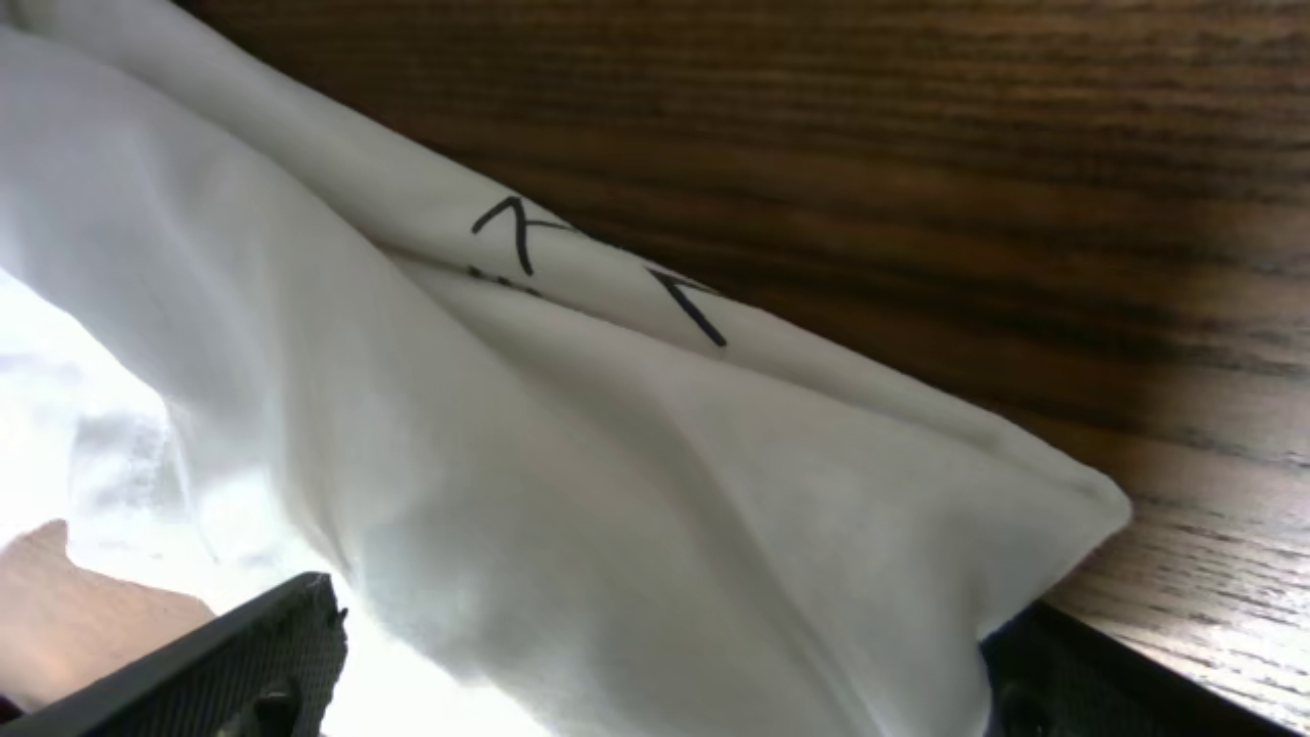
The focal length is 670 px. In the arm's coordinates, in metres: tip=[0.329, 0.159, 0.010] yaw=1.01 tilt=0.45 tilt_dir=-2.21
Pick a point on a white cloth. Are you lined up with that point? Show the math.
White cloth: at (666, 529)
Spot straight below the gripper: (647, 609)
Offset right in the image ≈ 0.002 m
Offset up in the image ≈ 0.013 m
Image right, in the arm's axes = (cos(yaw), sin(yaw)) = (cos(1.01), sin(1.01)) = (0.532, 0.847)
Image up, in the arm's axes = (-sin(yaw), cos(yaw)) = (-0.847, 0.532)
Move = offset right × image right + offset up × image up = 0.002 × (0.532, 0.847) + 0.013 × (-0.847, 0.532) = (-0.010, 0.009) m
New position = tip + move = (0.329, 0.159) + (-0.010, 0.009) = (0.319, 0.168) m
Distance to move = √((-0.010)² + 0.009²) = 0.013 m
Lined up (within 0.02 m)? 0.013 < 0.02, so yes
